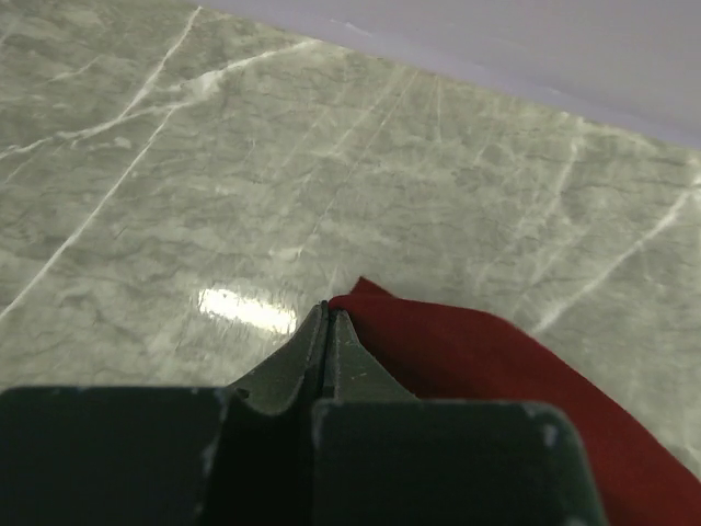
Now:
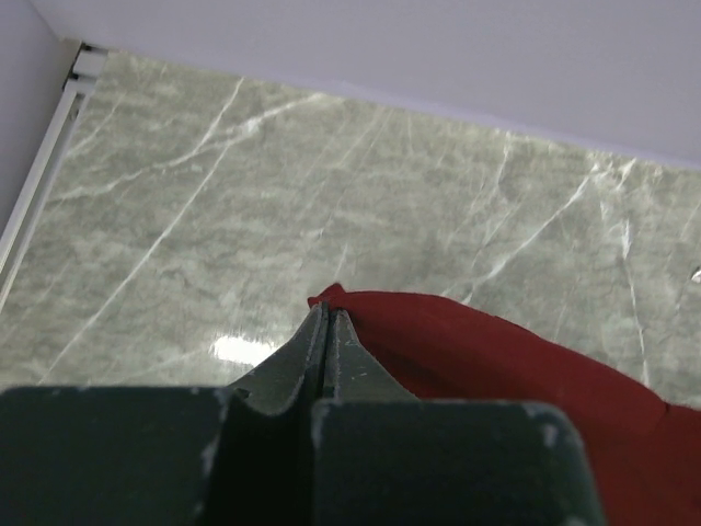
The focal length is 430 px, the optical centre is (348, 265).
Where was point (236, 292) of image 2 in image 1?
[170, 333]
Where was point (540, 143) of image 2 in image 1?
[625, 137]
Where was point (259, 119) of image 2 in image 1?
[219, 74]
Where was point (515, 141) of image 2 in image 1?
[589, 133]
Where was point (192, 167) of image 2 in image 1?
[116, 140]
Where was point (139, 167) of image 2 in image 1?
[37, 134]
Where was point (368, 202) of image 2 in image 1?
[371, 210]
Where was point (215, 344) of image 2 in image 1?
hidden
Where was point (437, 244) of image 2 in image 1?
[466, 280]
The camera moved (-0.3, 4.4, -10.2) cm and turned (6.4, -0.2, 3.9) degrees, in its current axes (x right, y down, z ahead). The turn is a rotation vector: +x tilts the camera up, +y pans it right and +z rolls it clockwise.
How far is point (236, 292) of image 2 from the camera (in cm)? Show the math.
In image 1: (170, 333)
Lens distortion: small
Corrected for the turn = (170, 333) rotated by (-6.4, 0.2, -3.9) degrees = (174, 396)
Shift in y = 396 - 292 = 104 px
Pixels from centre = 396 - 265 = 131 px
Depth = (focal length · move down - pixels from centre · move ahead) / shift = (430 · 4.4 - 131 · (-10.2)) / 104 = (1892 - (-1336.2)) / 104 = 3228.2 / 104 = 31.0 cm
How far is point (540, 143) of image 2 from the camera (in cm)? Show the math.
In image 1: (625, 137)
Lens distortion: small
Corrected for the turn = (625, 137) rotated by (-6.4, 0.2, -3.9) degrees = (612, 170)
Shift in x = 612 - 540 = 72 px
Pixels from centre = 612 - 348 = 264 px
Depth = (focal length · move right - pixels from centre · move ahead) / shift = (430 · (-0.3) - 264 · (-10.2)) / 72 = (-129 - (-2692.8)) / 72 = 2563.8 / 72 = 35.6 cm
